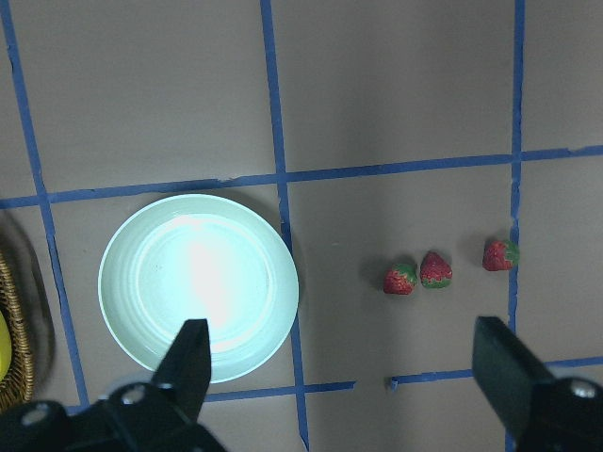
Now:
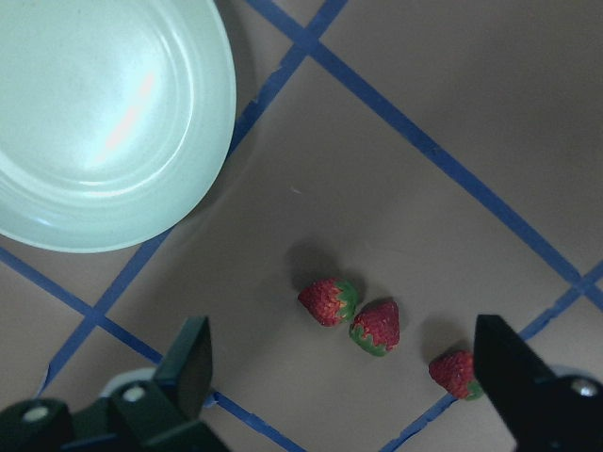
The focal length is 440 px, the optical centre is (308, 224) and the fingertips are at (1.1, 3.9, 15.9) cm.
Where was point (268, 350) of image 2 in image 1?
[396, 332]
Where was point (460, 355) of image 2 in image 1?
[489, 247]
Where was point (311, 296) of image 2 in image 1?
[388, 285]
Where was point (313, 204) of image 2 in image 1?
[349, 242]
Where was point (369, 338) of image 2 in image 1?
[433, 280]
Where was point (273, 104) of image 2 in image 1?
[291, 216]
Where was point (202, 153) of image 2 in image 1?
[280, 265]
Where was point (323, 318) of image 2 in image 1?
[403, 290]
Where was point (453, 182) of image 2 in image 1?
[402, 173]
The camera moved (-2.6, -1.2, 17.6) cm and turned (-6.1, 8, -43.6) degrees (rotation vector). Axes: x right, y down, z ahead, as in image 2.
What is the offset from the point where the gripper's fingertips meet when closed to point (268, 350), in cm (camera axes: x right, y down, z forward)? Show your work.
Match in image 1: (396, 332)
Lens distortion: small
With the camera's turn undone = (396, 332) rotated by (6.1, -8, 43.6) degrees = (259, 295)
Shift in y = 295 - 350 = -55 px
Pixels from centre = 295 - 224 = 71 px
Depth = (focal length · move down - pixels from centre · move ahead) / shift = (440 · (-1.2) - 71 · 17.6) / (-55) = (-528 - 1249.6) / (-55) = -1777.6 / (-55) = 32.3 cm
Right of the camera = (x - centre x) · depth / focal length = (268 - 308) · 32.3 / 440 = -2.9 cm
Down from the camera = (y - centre y) · depth / focal length = (350 - 224) · 32.3 / 440 = 9.2 cm
From the fingertips = (right, down, depth) - fingertips = (-2.9, 9.2, 32.3) - (1.1, 3.9, 15.9) = (-4.0, 5.3, 16.4) cm
Would closing now pinch that exact spot? no
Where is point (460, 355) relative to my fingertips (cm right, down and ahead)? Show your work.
Match in image 1: (489, 247)
Lens distortion: small
With the camera's turn undone = (489, 247) rotated by (6.1, -8, 43.6) degrees = (379, 295)
Shift in x = 379 - 460 = -81 px
Pixels from centre = 379 - 308 = 71 px
Depth = (focal length · move right - pixels from centre · move ahead) / shift = (440 · (-2.6) - 71 · 17.6) / (-81) = (-1144 - 1249.6) / (-81) = -2393.6 / (-81) = 29.6 cm
Right of the camera = (x - centre x) · depth / focal length = (460 - 308) · 29.6 / 440 = 10.2 cm
Down from the camera = (y - centre y) · depth / focal length = (355 - 224) · 29.6 / 440 = 8.8 cm
From the fingertips = (right, down, depth) - fingertips = (10.2, 8.8, 29.6) - (1.1, 3.9, 15.9) = (9.1, 4.9, 13.7) cm
Would closing now pinch that exact spot? no
